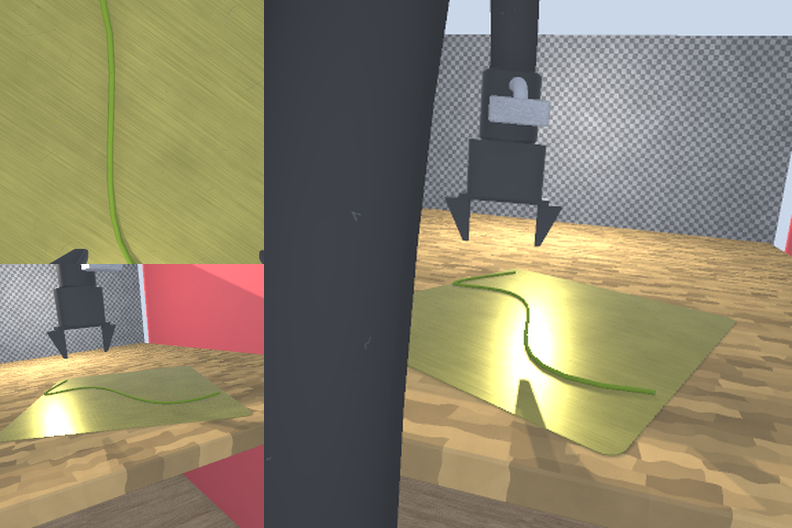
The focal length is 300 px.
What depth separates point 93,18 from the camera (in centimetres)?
20.4

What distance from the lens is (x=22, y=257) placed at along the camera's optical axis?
0.23 meters

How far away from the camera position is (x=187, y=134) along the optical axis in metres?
0.21

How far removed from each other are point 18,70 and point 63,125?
0.05m

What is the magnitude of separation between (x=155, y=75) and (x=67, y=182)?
0.323 ft

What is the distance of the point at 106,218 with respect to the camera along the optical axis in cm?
22.1

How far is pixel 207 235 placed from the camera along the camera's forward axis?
0.722 ft

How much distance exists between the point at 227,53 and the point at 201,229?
0.419 feet

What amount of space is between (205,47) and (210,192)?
4.02 inches

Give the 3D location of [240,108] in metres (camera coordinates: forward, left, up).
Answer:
(0.208, -0.076, 0.017)

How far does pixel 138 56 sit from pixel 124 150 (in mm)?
66

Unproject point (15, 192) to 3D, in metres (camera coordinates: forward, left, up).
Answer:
(0.221, 0.083, -0.043)

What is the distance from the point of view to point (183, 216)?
21.9cm

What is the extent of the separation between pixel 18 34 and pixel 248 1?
0.16 meters

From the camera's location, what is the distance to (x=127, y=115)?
21.1cm

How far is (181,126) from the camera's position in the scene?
211 mm

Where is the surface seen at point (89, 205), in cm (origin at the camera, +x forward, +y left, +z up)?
(22.0, 3.0, -5.3)

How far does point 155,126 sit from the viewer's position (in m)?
0.21
